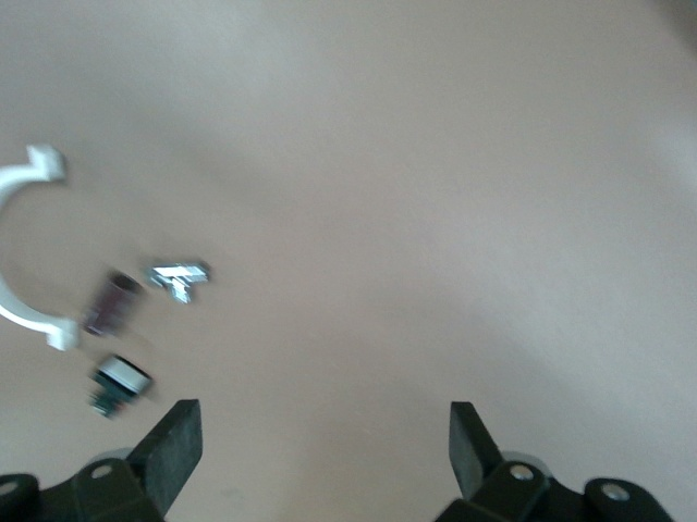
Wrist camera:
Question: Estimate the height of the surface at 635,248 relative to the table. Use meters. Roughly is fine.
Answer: Roughly 0.00 metres

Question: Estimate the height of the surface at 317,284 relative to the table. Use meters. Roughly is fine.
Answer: Roughly 0.00 metres

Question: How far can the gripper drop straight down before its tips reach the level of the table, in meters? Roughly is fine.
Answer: Roughly 0.27 metres

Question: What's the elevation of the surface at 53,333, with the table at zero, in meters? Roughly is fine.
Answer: Roughly 0.02 metres

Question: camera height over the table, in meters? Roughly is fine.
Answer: Roughly 0.42 metres

